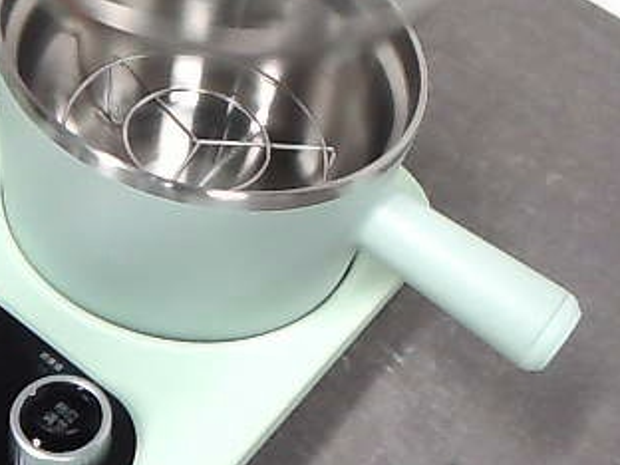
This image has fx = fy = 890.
Looking at this photo, what's the depth of the spot at (165,434)?
[1] 24 inches
[2] 12 inches
[3] 47 inches
[4] 6 inches
2
The spot at (545,60): how much farther than the spot at (130,50)?
[1] 5 inches
[2] 14 inches
[3] 10 inches
[4] 7 inches
3
The spot at (223,148) is how far from the camera?
[1] 15 inches
[2] 23 inches
[3] 37 inches
[4] 59 inches
1
distance camera the spot at (84,229)
[1] 7 inches
[2] 12 inches
2
In this image, is the spot at (473,404) over 30 inches away from the camera?
[1] No
[2] Yes
1
Estimate how far from the lens the spot at (273,175) is.
[1] 49 inches
[2] 8 inches
[3] 15 inches
[4] 27 inches
3
